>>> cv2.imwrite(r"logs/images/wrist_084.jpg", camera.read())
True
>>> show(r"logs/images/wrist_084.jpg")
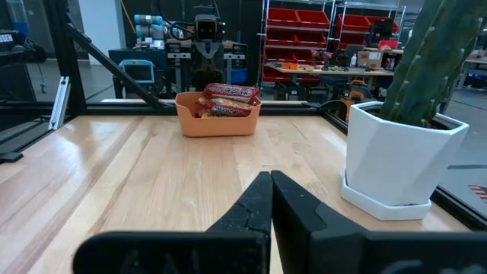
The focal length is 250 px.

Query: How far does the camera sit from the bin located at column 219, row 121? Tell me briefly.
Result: 57.0 centimeters from the camera.
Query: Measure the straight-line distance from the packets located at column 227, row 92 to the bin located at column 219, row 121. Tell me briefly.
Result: Best guess: 7.3 centimeters.
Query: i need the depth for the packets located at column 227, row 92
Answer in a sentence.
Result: The camera is 58.4 centimeters from the packets located at column 227, row 92.
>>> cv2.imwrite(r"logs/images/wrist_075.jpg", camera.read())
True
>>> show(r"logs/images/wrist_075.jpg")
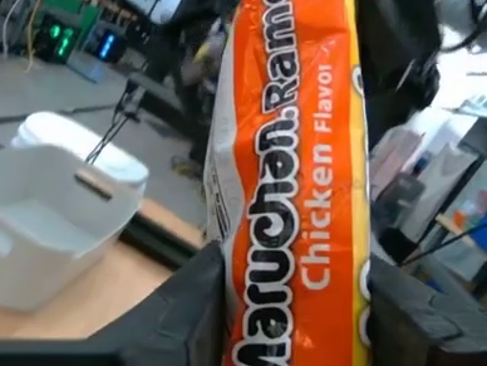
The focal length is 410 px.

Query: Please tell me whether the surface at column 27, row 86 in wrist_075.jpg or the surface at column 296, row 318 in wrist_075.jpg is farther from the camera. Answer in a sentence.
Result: The surface at column 27, row 86 in wrist_075.jpg is farther.
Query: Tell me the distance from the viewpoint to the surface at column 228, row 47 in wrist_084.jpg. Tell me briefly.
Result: Estimated at 56.1 centimeters.
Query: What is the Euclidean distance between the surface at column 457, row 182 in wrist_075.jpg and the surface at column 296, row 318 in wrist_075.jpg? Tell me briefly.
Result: Just about 501.6 centimeters.
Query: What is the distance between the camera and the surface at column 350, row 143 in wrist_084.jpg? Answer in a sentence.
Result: That's 38.1 centimeters.
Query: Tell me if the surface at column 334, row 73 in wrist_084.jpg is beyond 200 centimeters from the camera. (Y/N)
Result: Y.
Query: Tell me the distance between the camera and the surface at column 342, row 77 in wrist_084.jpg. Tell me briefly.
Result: 317.8 centimeters, roughly.
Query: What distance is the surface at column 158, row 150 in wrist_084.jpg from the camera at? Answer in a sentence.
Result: I'd say 51.2 centimeters.
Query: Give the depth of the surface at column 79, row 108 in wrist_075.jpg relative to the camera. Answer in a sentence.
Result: The camera is 364.6 centimeters from the surface at column 79, row 108 in wrist_075.jpg.
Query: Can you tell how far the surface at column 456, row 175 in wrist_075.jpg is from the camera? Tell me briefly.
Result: Looks like 457.5 centimeters.
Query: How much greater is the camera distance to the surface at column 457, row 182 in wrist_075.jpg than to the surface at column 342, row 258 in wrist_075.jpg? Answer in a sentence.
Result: Depth difference is 441.9 centimeters.
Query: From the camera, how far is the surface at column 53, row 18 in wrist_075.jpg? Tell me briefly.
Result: Estimated at 406.7 centimeters.
